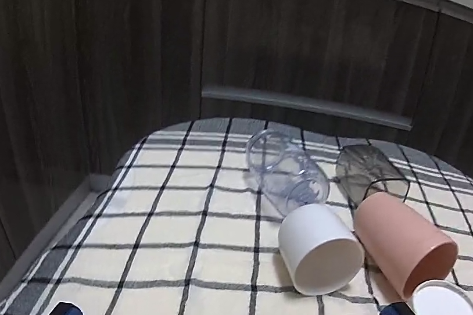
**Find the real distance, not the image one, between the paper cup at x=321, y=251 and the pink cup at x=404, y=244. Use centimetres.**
8.4

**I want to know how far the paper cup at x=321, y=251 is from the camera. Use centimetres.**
28.5

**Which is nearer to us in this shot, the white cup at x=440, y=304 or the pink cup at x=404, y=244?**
white cup

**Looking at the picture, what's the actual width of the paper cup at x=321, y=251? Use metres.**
0.063

